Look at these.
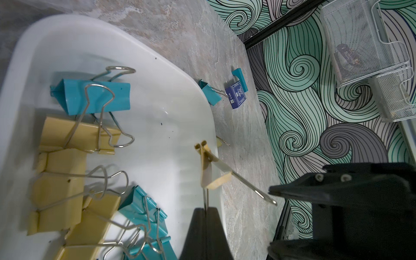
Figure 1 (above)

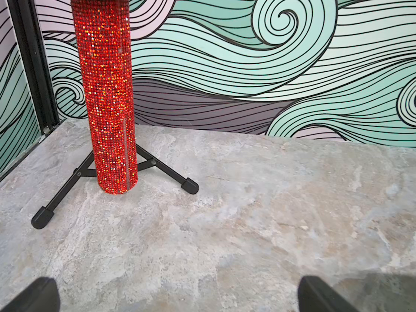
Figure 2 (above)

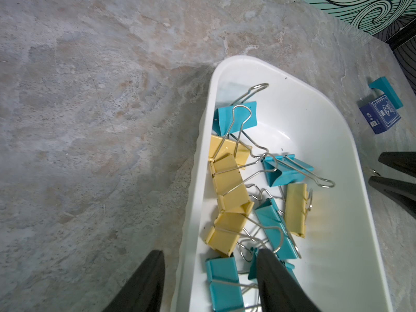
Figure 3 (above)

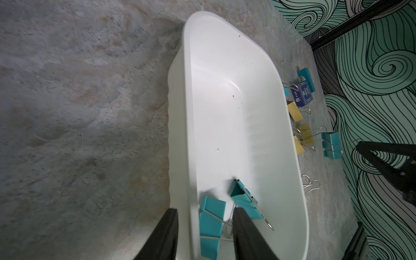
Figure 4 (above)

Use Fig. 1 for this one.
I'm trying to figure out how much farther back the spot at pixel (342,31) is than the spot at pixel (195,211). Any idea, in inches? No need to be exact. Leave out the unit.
16
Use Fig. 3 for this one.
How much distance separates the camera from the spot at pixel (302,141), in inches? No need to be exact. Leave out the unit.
9
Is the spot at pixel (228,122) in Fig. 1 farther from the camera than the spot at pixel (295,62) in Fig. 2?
No.
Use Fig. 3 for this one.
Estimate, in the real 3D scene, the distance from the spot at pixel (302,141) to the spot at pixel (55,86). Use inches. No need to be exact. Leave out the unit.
10
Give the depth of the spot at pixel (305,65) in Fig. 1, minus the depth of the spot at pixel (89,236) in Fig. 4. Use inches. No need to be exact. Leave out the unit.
20
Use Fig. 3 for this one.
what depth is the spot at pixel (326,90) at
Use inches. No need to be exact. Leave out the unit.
13
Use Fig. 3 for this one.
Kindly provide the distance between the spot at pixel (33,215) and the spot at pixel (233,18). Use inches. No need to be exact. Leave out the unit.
13
